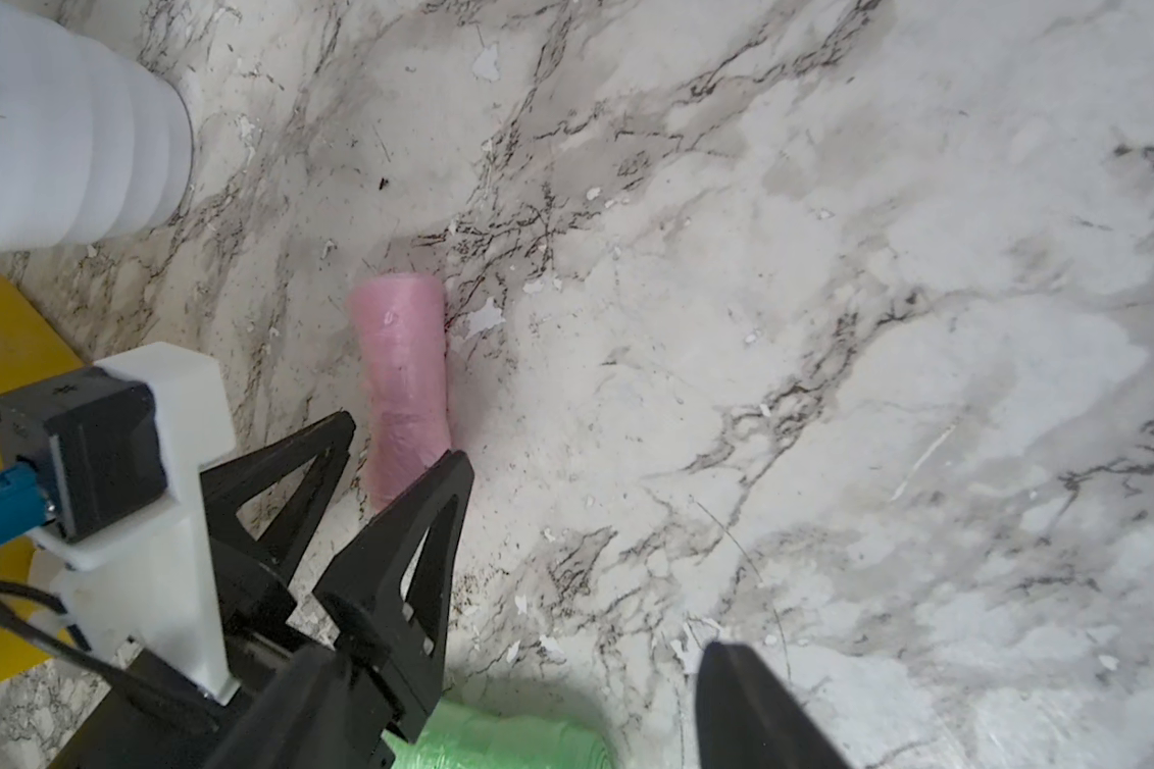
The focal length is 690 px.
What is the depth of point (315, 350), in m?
0.375
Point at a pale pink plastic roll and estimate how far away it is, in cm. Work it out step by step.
Location: (392, 303)
Opposite edges: (366, 394), (446, 387)
Size in pixels = √((446 − 366)² + (394 − 387)²) = 80 px
Real size ≈ 3.6 cm
Distance from the camera = focal length × real size / size in pixels = 690 × 3.6 / 80 = 31.1 cm
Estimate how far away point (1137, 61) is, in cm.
19.8
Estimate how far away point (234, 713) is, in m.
0.189
